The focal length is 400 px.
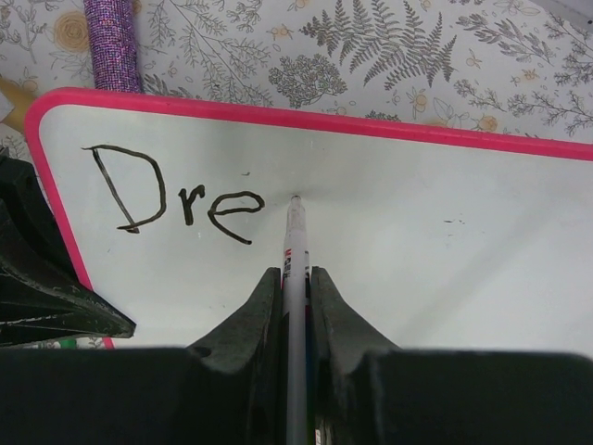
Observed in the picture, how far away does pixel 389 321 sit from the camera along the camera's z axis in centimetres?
25.0

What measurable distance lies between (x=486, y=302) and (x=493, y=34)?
1.004 ft

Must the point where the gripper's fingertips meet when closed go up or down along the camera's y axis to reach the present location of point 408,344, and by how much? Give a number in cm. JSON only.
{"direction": "down", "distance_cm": 6.1}

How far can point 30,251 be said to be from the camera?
0.21 m

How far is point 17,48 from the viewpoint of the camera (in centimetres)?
36.9

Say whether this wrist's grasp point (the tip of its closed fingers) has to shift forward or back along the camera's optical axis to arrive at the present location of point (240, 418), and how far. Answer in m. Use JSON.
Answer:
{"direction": "back", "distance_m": 0.095}

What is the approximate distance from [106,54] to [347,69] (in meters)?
0.22

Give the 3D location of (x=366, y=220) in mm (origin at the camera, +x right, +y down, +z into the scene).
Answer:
(35, -1, 201)

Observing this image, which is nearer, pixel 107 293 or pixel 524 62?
pixel 107 293

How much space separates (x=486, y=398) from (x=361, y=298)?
21.0 cm

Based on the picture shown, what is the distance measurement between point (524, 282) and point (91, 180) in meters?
0.24

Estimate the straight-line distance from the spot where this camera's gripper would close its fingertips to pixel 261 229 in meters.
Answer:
0.06

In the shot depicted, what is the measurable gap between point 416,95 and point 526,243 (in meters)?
0.23

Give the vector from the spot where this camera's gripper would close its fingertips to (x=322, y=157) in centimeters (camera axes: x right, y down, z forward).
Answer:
(1.2, -4.9, 3.1)

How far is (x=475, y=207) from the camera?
19.5cm

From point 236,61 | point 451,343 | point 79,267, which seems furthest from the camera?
point 236,61

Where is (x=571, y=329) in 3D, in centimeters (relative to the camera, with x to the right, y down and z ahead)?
(17.6, 6.8, 25.2)

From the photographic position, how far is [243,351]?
7.4 cm

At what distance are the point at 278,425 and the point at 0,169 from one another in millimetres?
209

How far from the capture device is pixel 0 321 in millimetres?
224

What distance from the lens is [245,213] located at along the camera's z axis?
0.656 ft

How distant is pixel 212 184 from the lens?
0.19 m

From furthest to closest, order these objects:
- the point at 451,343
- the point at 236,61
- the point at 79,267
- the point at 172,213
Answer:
the point at 236,61 > the point at 451,343 > the point at 79,267 > the point at 172,213

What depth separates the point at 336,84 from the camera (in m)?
0.39

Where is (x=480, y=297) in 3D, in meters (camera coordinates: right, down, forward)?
(0.109, 0.044, 0.235)

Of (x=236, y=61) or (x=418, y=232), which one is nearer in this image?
(x=418, y=232)

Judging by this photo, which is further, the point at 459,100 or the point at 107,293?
the point at 459,100
